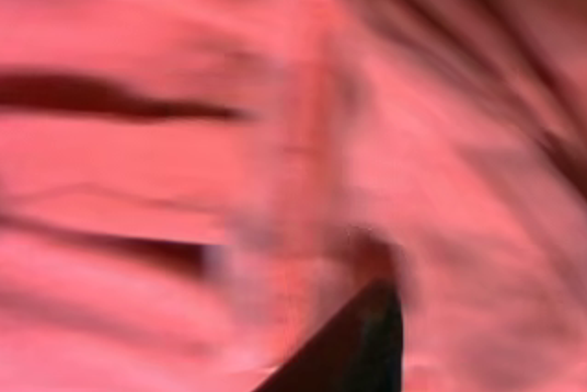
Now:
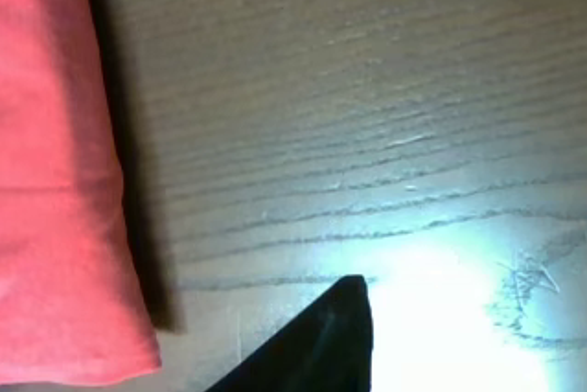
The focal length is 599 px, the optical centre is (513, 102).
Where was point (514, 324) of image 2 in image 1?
out of view
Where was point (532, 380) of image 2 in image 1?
out of view
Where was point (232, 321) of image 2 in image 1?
hidden
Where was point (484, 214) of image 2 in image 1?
out of view
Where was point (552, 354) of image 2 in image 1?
out of view
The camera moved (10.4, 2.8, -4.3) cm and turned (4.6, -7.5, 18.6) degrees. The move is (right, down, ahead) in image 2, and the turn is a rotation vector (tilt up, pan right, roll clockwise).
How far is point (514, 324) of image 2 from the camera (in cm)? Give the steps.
Same point in image 1: out of view, so can't triangulate
Depth by eye ≈ 22.8 cm
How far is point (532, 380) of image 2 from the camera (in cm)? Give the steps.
Same point in image 1: out of view, so can't triangulate
Depth by eye ≈ 23.1 cm
